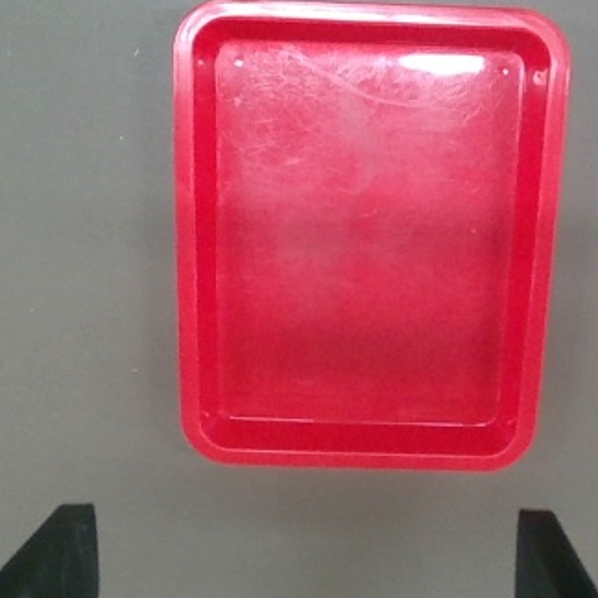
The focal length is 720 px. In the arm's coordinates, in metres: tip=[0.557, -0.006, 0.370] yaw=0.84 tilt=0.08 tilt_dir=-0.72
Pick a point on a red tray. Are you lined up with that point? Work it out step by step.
Red tray: pixel (370, 146)
Where the gripper would land: (341, 249)
Gap right in the image ≈ 0.022 m
Gap up in the image ≈ 0.075 m
Image right, in the arm's axes = (cos(yaw), sin(yaw)) = (cos(0.84), sin(0.84)) = (0.667, 0.745)
Image up, in the arm's axes = (-sin(yaw), cos(yaw)) = (-0.745, 0.667)
Move = gap right × image right + gap up × image up = 0.022 × (0.667, 0.745) + 0.075 × (-0.745, 0.667) = (-0.041, 0.066) m
New position = tip + move = (0.557, -0.006) + (-0.041, 0.066) = (0.516, 0.060) m
Distance to move = √((-0.041)² + 0.066²) = 0.078 m
Lined up (within 0.02 m)? 0.078 ≥ 0.02, so no
